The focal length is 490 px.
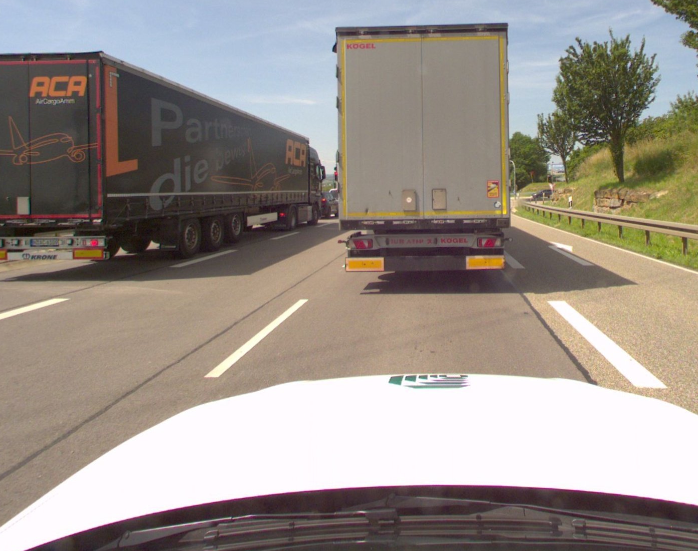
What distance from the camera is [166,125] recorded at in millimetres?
10704

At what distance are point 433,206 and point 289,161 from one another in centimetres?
1283

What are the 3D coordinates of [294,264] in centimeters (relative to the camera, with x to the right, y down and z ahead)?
(-111, -28, 1092)

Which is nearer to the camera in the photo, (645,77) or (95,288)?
(95,288)

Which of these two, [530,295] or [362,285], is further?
[362,285]

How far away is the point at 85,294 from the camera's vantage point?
839 cm

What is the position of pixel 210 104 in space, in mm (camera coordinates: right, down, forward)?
(-3520, -4397, 12682)

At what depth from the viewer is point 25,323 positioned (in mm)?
6670

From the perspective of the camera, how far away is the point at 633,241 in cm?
1291

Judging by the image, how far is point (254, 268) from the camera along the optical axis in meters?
10.3

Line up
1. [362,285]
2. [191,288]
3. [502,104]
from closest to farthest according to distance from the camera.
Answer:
1. [502,104]
2. [362,285]
3. [191,288]

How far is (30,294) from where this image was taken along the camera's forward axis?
8.68m

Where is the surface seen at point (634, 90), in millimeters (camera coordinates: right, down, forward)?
(12218, -7688, 18357)

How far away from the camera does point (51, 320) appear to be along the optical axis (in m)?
6.79

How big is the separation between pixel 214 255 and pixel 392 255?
20.3 ft

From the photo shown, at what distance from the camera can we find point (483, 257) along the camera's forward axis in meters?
7.11

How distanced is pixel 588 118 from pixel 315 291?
18348mm

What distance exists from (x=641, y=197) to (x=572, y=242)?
7.75 meters

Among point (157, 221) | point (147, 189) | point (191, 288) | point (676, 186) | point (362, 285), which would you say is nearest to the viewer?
point (362, 285)

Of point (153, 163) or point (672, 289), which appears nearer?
point (672, 289)

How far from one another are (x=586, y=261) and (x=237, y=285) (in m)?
7.05

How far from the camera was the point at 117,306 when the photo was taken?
7366 millimetres

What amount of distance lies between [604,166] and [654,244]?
1893 cm
